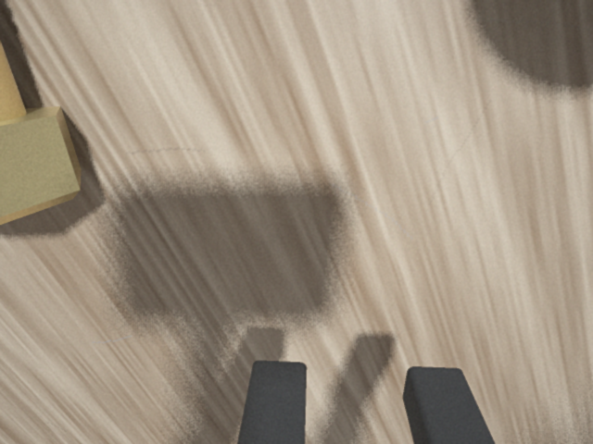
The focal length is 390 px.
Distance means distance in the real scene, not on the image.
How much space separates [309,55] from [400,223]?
1.80 inches

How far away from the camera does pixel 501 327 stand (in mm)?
110

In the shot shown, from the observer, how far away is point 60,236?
0.106 m

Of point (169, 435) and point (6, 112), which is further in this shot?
point (169, 435)

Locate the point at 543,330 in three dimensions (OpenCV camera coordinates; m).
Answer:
(0.070, 0.031, 0.110)

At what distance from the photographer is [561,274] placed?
10.2cm

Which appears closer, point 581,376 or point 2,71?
point 2,71

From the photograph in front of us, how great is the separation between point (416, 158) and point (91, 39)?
77 millimetres

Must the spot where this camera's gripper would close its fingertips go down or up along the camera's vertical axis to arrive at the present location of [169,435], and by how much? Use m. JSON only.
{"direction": "down", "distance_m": 0.044}

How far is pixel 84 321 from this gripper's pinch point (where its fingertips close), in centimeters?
8.6

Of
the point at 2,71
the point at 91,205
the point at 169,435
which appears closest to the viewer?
the point at 2,71

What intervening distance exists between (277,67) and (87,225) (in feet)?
0.215

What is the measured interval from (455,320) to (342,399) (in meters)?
0.045

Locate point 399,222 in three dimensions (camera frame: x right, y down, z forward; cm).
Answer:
(2.6, 0.0, 9.8)

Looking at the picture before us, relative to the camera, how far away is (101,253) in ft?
0.352

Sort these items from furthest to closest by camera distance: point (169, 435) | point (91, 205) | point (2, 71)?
1. point (169, 435)
2. point (91, 205)
3. point (2, 71)

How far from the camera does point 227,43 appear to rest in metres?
0.083

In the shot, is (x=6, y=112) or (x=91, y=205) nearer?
(x=6, y=112)

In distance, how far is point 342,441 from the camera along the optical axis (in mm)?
135

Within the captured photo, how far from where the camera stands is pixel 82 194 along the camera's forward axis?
0.100 m

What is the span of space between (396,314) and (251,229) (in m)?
0.048

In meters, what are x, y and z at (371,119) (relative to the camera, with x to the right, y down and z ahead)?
(0.017, -0.023, 0.088)

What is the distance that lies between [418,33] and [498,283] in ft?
0.221

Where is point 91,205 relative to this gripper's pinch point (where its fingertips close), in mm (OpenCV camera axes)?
(-66, -37, 22)

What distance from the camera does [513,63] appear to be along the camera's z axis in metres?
0.081

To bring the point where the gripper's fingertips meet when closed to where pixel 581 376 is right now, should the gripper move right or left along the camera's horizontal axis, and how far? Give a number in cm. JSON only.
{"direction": "right", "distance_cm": 7.4}

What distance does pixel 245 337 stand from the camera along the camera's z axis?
0.385 ft
